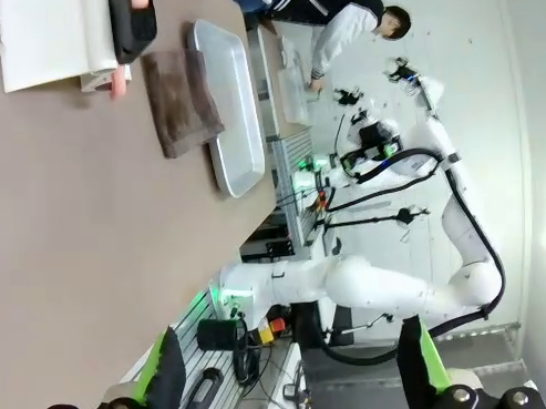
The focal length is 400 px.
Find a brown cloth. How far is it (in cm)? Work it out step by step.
Pixel: (185, 114)
Edge pixels: (167, 51), (194, 145)
Apparent size = sqrt((194 - 167)**2 + (145 - 51)**2) = 98 px
Actual size ~ 16.6 cm
Distance = focal length * actual size / apparent size = 400 * 16.6 / 98 = 67.8 cm
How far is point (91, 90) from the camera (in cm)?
42.1
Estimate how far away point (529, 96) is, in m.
2.816
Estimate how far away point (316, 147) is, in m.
3.405
